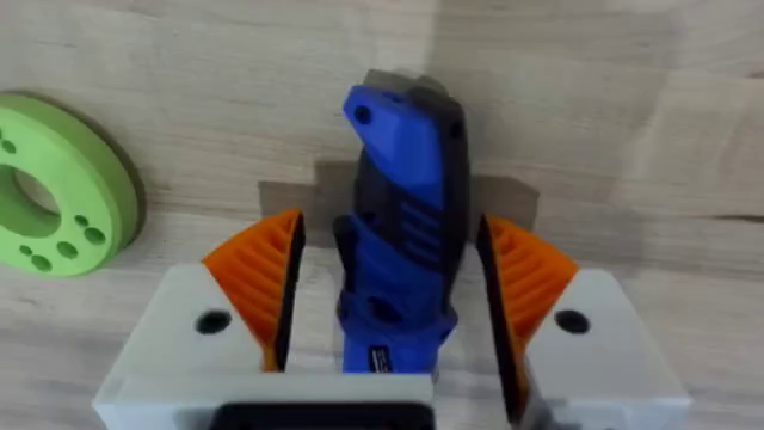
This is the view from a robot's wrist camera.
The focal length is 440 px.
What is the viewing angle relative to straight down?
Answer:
approx. 29 deg
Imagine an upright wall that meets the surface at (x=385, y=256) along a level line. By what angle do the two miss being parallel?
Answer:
approx. 71 deg
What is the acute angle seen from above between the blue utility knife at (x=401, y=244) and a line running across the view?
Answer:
approx. 89 deg
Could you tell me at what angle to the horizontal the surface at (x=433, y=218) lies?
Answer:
approx. 12 deg
